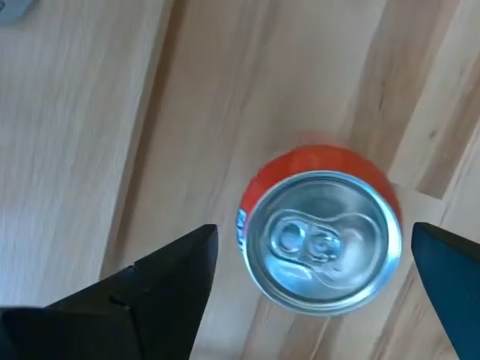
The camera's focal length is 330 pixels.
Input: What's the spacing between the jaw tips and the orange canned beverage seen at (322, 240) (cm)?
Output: around 0.3 centimetres
